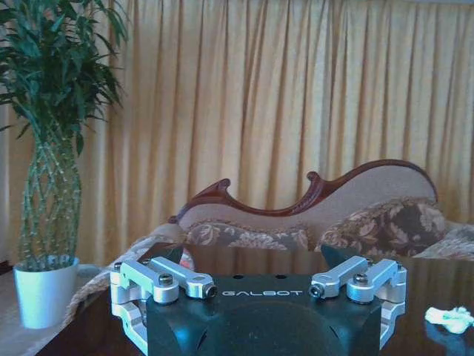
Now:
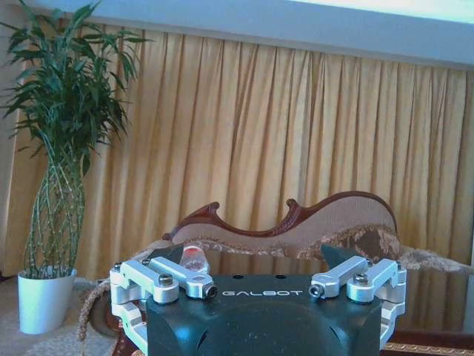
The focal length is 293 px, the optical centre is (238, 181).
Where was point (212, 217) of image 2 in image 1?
[223, 196]
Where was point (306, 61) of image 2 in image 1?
[326, 9]
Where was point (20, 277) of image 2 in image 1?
[16, 270]
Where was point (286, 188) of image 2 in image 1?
[305, 159]
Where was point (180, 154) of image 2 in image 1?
[185, 127]
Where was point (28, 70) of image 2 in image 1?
out of view
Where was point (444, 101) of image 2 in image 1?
out of view
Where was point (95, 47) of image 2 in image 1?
[79, 7]
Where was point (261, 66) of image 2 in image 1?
[272, 19]
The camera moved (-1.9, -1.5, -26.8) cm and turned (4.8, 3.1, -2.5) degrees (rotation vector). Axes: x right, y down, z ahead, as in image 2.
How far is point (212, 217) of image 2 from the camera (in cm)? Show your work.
In image 1: (223, 196)
Lens distortion: small
Without the rotation = (223, 196) rotated by (-4.8, -3.1, 2.5) degrees = (206, 220)
Disparity in x = 206 - 212 = -6 px, too small to triangulate
Depth ≈ 210.2 cm
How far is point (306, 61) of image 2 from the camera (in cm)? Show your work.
In image 1: (326, 9)
Lens distortion: small
Without the rotation = (326, 9) rotated by (-4.8, -3.1, 2.5) degrees = (312, 46)
Disparity in y = 46 - 61 = -15 px
Pixels from centre = 46 - 181 = -135 px
Depth = (focal length * move down - pixels from centre * move ahead) / disparity = (293 * (-1.5) - (-135) * (-26.8)) / (-15) = (-439.5 - 3618) / (-15) = -4057.5 / (-15) = 270.5 cm
